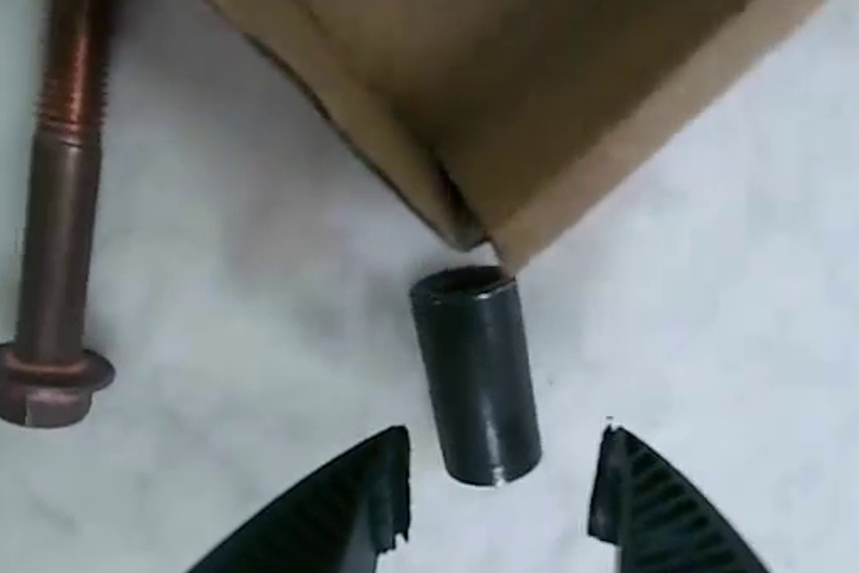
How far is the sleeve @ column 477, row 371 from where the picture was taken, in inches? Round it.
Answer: 5in.
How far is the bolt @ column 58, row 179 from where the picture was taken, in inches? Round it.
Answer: 5in.
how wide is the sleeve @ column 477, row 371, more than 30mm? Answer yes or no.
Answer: No.
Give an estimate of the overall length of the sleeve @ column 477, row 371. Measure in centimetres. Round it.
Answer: 4cm.
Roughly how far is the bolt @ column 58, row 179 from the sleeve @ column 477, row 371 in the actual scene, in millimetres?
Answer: 76mm.
